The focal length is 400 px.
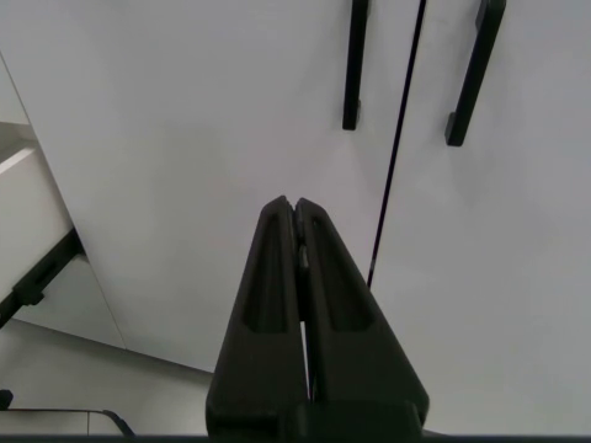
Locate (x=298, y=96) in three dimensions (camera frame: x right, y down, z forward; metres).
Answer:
(0.002, -0.104, 0.338)

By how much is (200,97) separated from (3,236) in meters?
0.292

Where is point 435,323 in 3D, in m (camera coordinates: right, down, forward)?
(0.156, 0.115, 0.464)

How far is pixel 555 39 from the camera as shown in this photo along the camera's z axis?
0.913 ft

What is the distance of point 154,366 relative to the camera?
0.765 metres

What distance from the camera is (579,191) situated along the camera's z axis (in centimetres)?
33.8

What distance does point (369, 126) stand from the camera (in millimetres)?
342

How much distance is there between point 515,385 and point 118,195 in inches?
20.64

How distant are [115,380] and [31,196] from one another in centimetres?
44.2

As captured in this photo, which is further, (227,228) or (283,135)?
(227,228)

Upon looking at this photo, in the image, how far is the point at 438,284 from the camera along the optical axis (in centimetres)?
42.9

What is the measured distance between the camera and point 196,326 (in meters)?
0.587

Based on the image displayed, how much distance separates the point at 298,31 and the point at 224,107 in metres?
0.095

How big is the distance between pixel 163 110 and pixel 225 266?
20.2cm

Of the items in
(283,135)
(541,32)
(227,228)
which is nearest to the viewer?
(541,32)

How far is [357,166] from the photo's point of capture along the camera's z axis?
36.7cm

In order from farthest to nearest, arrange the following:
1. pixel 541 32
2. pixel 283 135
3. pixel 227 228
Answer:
pixel 227 228
pixel 283 135
pixel 541 32

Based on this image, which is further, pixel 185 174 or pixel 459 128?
pixel 185 174

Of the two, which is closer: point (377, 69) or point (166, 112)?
point (377, 69)

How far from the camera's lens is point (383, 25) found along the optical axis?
29.3 centimetres

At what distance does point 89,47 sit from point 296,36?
194mm

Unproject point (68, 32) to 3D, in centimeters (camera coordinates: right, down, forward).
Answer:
(-20.6, -17.2, 34.7)

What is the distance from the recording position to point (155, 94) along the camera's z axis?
1.201 ft
